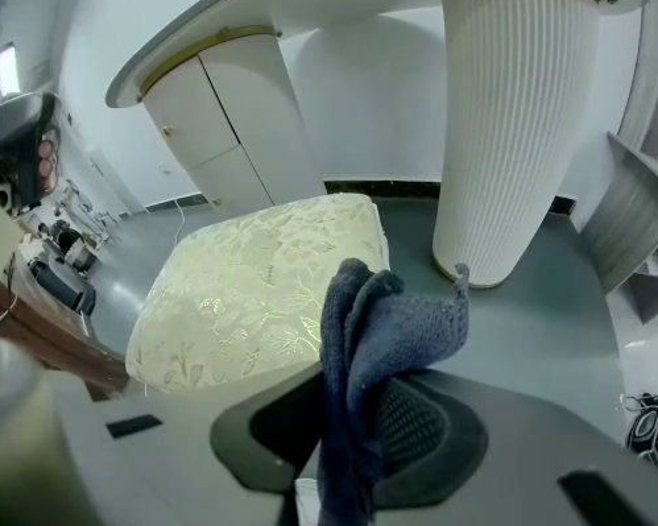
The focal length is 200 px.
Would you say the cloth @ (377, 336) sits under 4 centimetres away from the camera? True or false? false
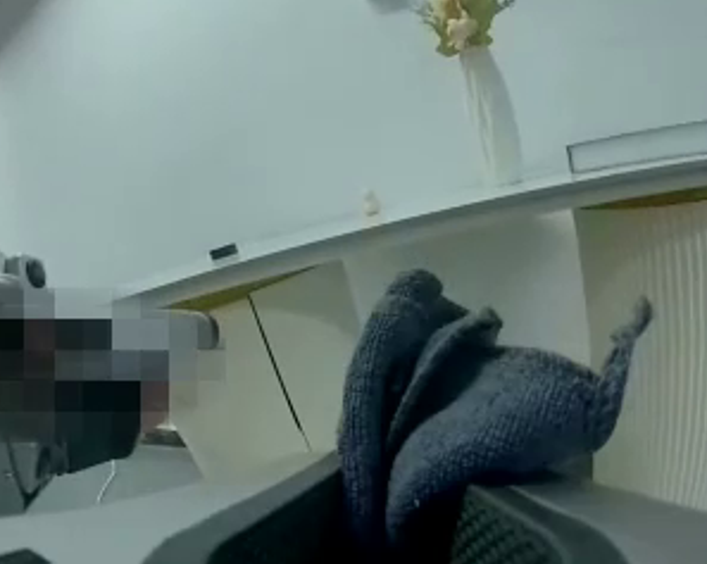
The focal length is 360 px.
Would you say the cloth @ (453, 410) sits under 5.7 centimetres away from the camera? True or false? false
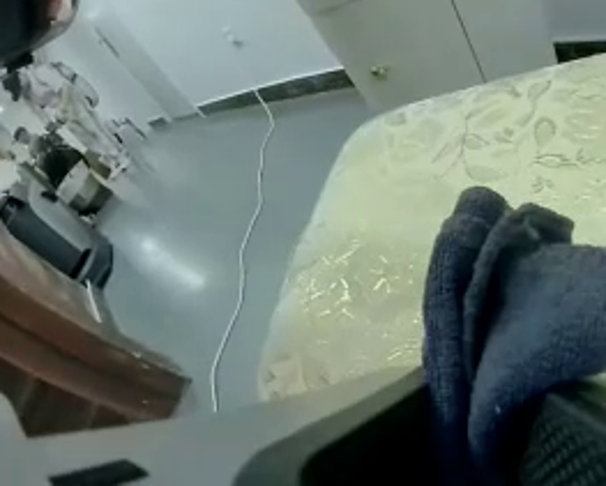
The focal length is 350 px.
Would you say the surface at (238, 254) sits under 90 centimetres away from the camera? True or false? false
